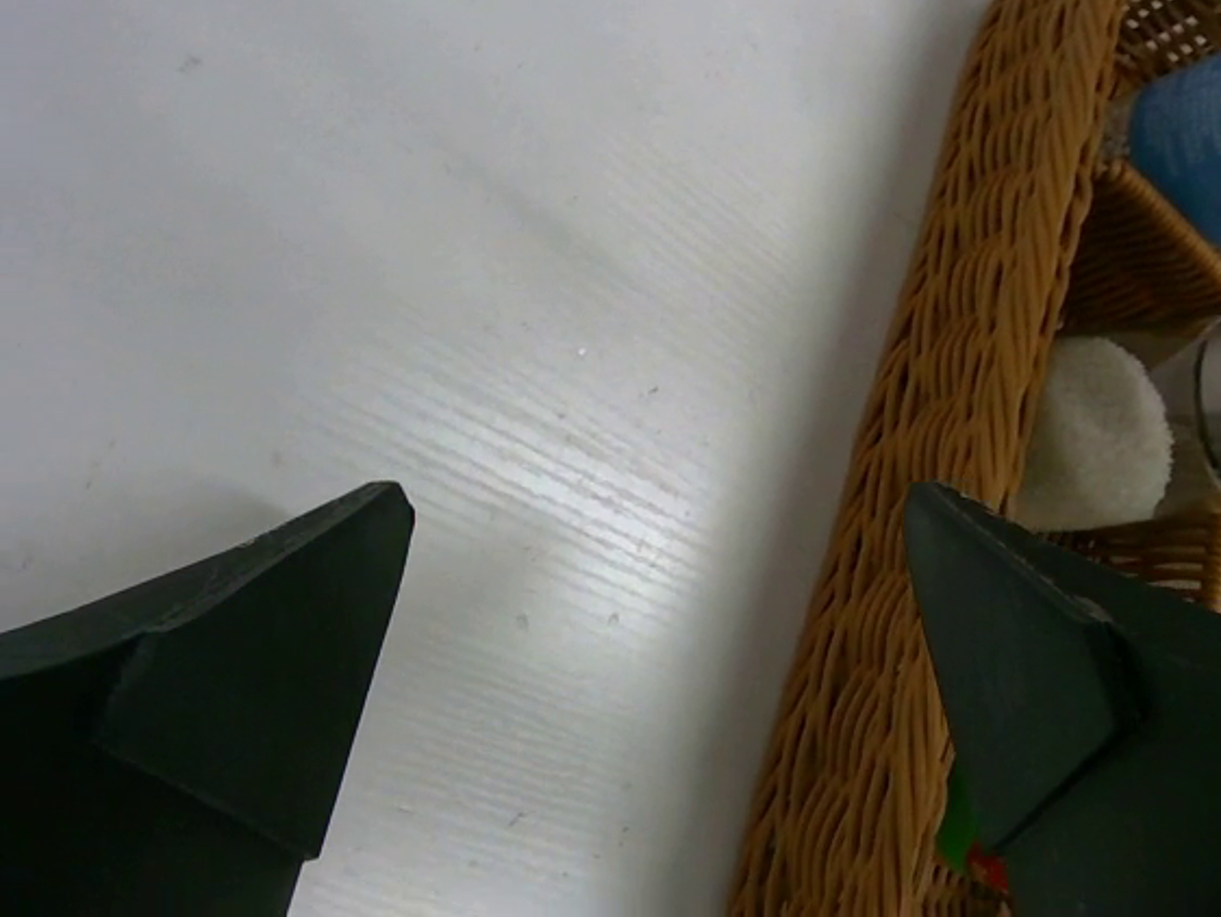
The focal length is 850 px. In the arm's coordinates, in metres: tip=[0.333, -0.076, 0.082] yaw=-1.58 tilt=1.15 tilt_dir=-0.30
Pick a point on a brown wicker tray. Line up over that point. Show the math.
Brown wicker tray: at (1039, 233)
Going straight down, the gripper lands at: (510, 520)
Error right in the picture ≈ 0.120 m
Error up in the picture ≈ 0.076 m
Picture right, in the arm's axes = (cos(yaw), sin(yaw)) = (cos(-1.58), sin(-1.58)) = (-0.009, -1.000)
Picture up, in the arm's axes = (-sin(yaw), cos(yaw)) = (1.000, -0.009)
Move = error right × picture right + error up × picture up = 0.120 × (-0.009, -1.000) + 0.076 × (1.000, -0.009) = (0.075, -0.121) m
New position = tip + move = (0.333, -0.076) + (0.075, -0.121) = (0.408, -0.197) m
Length of the move = √(0.075² + (-0.121)²) = 0.142 m
Lined up before moving (within 0.02 m)? 0.142 ≥ 0.02, so no
